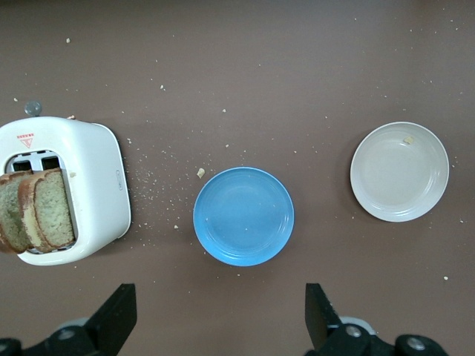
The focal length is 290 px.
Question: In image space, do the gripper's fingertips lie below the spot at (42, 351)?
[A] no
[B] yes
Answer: A

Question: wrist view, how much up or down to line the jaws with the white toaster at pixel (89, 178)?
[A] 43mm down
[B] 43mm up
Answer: B

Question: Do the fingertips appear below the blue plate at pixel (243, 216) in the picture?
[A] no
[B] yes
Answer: B

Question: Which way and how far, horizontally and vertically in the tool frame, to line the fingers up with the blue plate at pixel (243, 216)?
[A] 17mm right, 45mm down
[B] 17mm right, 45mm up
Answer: A

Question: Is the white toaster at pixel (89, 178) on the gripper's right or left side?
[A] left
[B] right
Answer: A

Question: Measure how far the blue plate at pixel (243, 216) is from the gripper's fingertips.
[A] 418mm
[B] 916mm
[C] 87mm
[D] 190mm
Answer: A

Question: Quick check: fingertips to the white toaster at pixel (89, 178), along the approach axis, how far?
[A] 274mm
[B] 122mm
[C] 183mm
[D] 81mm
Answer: A

